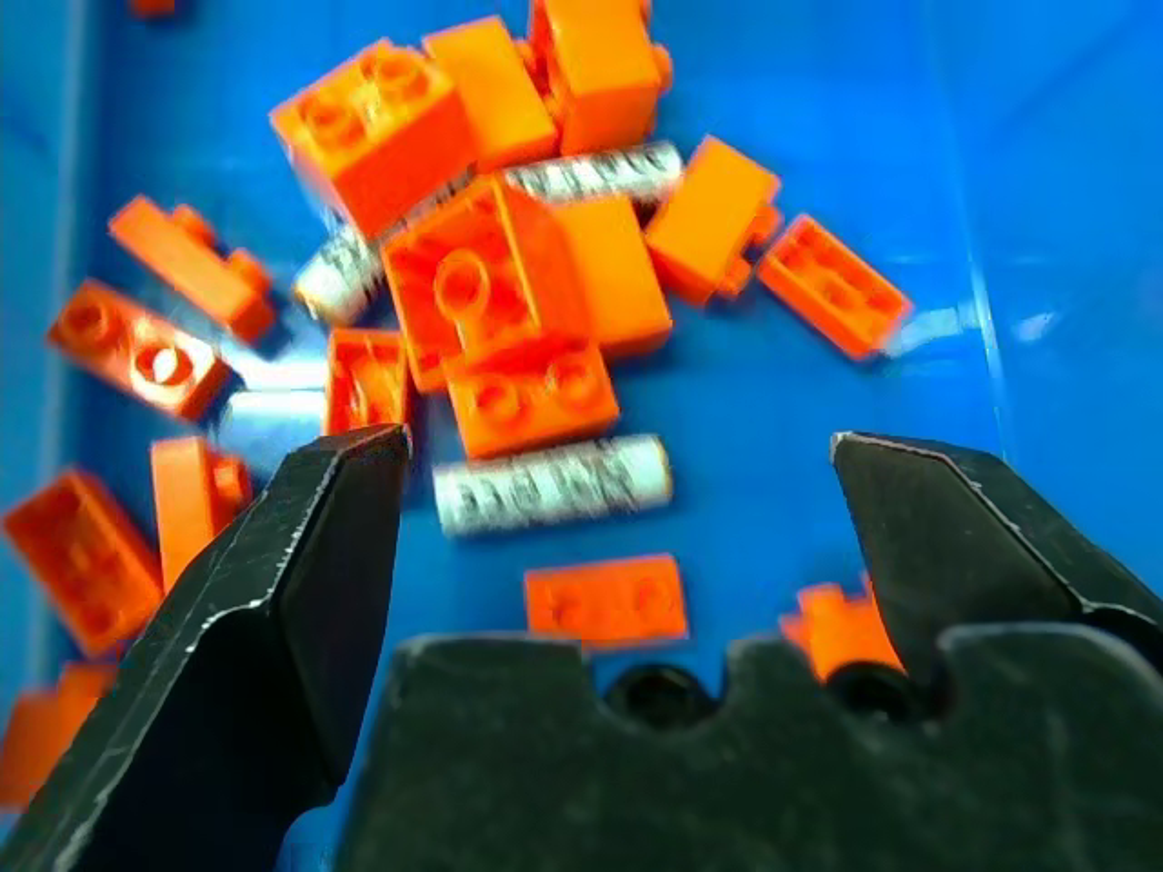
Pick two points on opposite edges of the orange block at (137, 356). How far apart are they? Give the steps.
Actual size: about 1.5 cm
Edges: (120, 387), (160, 318)
Apparent size = sqrt((160 - 120)^2 + (387 - 318)^2) = 80 px
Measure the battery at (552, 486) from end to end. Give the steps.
Actual size: about 4.5 cm
Edges: (436, 503), (670, 469)
Apparent size = sqrt((670 - 436)^2 + (503 - 469)^2) = 236 px
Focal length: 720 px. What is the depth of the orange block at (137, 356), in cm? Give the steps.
Depth = focal length * actual size / apparent size = 720 * 1.5 / 80 = 13.5 cm
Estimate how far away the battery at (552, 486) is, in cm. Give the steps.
Depth = focal length * actual size / apparent size = 720 * 4.5 / 236 = 13.7 cm
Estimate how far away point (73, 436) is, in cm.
13.8
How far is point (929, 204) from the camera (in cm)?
17.5
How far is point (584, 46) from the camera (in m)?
0.141
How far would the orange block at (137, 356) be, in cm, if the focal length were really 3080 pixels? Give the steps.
Depth = focal length * actual size / apparent size = 3080 * 1.5 / 80 = 57.8 cm
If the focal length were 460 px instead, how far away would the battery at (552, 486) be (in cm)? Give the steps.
Depth = focal length * actual size / apparent size = 460 * 4.5 / 236 = 8.8 cm
